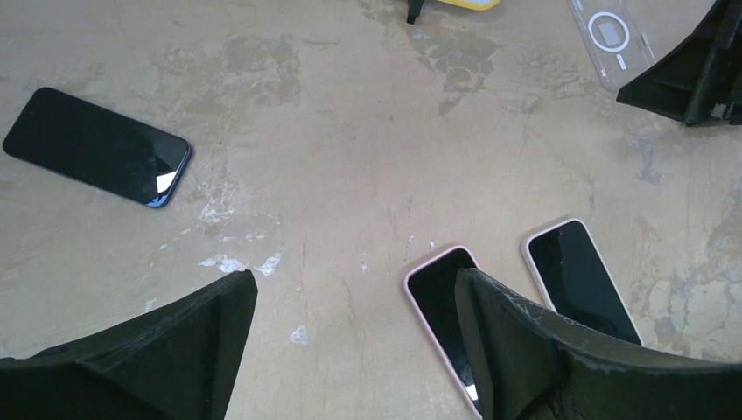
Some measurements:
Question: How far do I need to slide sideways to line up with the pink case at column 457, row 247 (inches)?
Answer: 3.4 in right

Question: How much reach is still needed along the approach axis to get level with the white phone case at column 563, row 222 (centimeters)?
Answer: approximately 17.4 cm

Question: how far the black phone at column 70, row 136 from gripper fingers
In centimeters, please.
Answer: approximately 34.4 cm

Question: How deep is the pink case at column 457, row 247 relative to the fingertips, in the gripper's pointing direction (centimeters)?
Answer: approximately 13.9 cm

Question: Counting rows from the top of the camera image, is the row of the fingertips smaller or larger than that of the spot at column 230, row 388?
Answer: smaller

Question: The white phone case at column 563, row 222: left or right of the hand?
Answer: right

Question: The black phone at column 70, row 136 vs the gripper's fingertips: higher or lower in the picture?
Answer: higher

